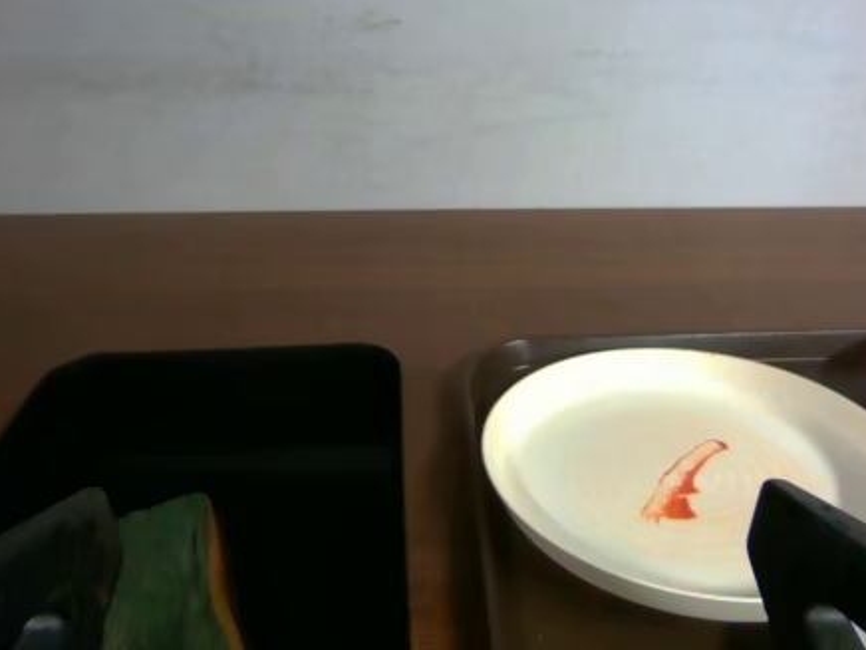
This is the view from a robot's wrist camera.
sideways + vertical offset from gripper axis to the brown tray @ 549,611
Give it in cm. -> right by 4.6 cm / down by 15.9 cm
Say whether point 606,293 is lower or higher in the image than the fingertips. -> higher
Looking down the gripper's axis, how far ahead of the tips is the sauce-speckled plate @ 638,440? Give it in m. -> ~0.192 m
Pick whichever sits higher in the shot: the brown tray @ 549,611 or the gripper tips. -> the gripper tips
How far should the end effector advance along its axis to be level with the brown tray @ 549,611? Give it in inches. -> ~4.2 in
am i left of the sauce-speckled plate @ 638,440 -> yes
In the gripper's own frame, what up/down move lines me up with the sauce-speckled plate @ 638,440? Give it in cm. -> down by 13.9 cm
